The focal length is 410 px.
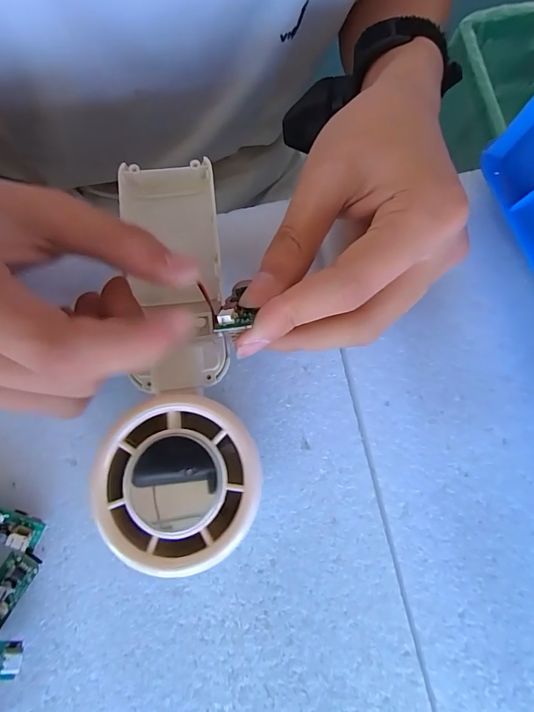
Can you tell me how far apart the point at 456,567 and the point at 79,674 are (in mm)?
161

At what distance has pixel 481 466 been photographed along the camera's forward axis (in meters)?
0.191

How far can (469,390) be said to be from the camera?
197 mm

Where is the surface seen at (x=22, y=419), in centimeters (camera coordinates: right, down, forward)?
(-11.2, 2.8, 18.5)

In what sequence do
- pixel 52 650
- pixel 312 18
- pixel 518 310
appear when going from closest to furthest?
pixel 52 650 → pixel 518 310 → pixel 312 18

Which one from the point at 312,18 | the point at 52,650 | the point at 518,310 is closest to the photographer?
the point at 52,650

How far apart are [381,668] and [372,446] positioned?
85 mm

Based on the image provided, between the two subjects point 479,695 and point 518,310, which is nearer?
point 479,695

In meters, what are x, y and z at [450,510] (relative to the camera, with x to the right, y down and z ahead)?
(0.080, 0.066, 0.188)

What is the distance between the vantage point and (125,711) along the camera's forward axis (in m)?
0.173

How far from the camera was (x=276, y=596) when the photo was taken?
18.1 centimetres

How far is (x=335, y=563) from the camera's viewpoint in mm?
182

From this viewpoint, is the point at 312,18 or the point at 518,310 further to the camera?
the point at 312,18

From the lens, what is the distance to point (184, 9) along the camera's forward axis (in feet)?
0.606

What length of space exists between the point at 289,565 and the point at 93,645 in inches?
3.37

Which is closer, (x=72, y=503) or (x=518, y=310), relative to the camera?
(x=72, y=503)

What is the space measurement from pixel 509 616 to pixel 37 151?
36.5 centimetres

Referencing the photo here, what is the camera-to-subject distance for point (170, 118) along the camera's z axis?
0.254 meters

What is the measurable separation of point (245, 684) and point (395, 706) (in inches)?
2.33

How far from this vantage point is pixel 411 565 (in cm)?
18.3

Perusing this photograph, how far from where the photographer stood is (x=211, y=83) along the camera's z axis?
23.7 cm

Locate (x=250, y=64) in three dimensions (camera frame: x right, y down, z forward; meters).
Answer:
(-0.010, -0.180, 0.234)

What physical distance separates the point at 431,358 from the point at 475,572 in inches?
3.63
